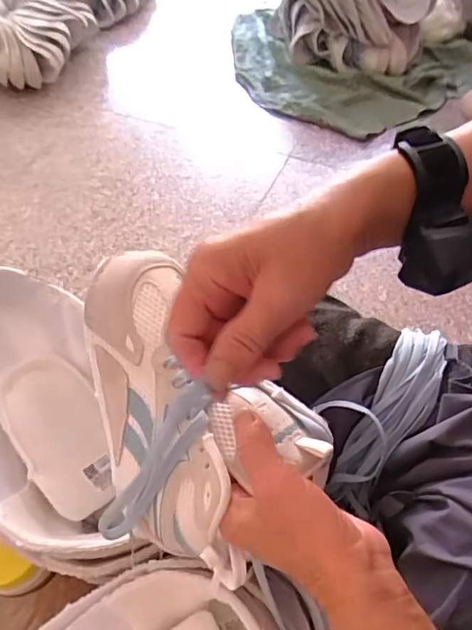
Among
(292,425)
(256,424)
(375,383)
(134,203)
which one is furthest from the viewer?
(134,203)

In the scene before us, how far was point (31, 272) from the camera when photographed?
1.138m

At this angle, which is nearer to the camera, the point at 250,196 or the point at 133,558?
the point at 133,558

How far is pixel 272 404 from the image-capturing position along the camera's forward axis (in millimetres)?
334

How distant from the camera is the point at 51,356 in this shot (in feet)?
1.368

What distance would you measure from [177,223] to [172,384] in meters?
0.904

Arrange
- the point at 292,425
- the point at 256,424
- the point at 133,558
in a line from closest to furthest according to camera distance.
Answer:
1. the point at 256,424
2. the point at 292,425
3. the point at 133,558

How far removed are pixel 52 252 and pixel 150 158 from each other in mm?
372

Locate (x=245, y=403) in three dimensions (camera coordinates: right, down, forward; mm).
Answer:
(7, 57, 322)

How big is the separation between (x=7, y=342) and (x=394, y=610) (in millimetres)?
327

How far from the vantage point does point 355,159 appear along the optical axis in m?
1.355

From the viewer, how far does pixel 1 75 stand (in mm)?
1573

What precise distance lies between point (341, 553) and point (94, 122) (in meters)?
1.489

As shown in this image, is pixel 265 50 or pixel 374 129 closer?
pixel 374 129

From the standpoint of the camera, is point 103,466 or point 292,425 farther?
point 103,466

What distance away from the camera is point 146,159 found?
1.373m

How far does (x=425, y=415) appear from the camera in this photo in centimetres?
40.4

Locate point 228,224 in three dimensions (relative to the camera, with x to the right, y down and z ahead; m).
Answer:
(-0.009, -0.201, 1.220)

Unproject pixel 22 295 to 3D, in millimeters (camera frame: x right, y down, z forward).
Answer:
(-160, -12, 415)

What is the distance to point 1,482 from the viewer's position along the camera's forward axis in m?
0.363

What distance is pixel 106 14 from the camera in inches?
73.67

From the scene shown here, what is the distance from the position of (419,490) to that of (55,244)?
39.98 inches

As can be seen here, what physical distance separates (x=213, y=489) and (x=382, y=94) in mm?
1465
